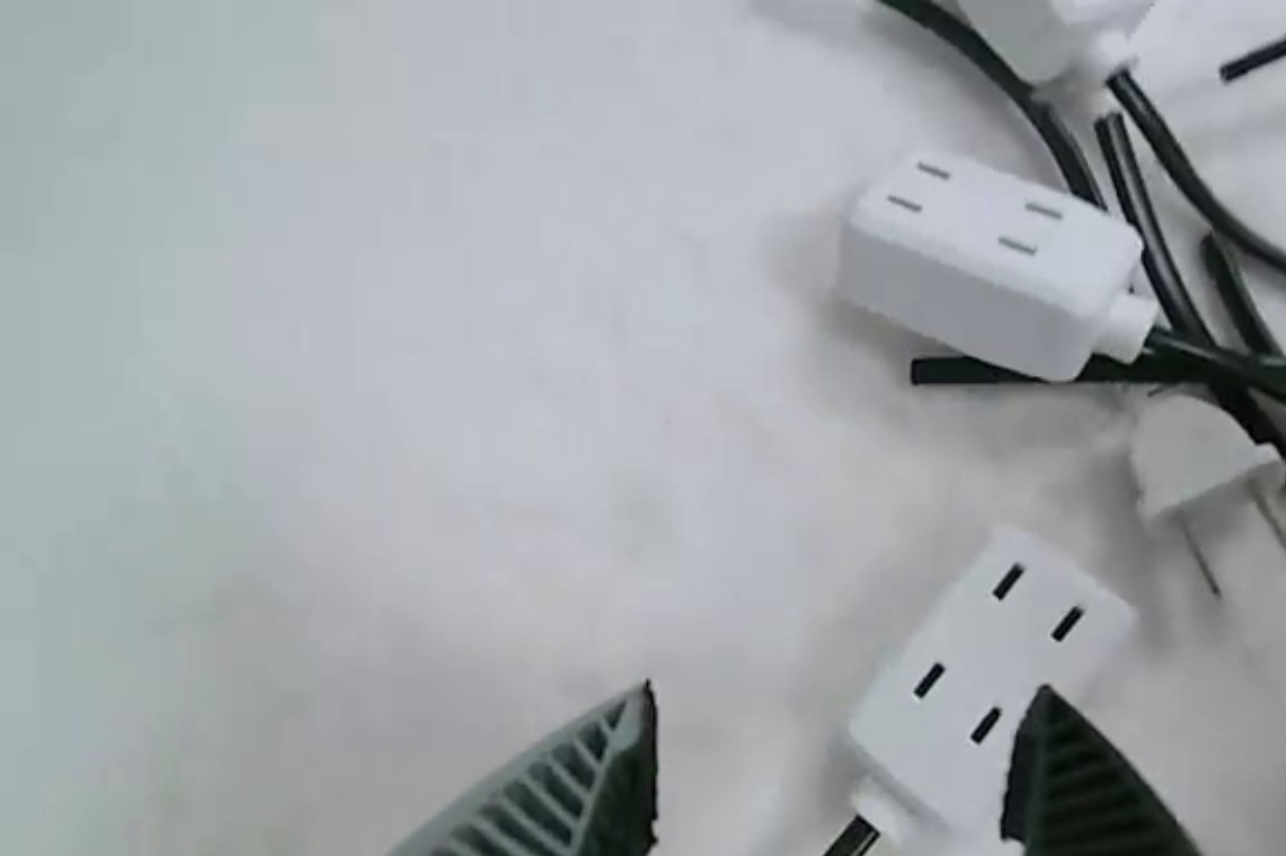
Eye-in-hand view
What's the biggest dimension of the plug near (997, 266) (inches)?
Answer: 2 in
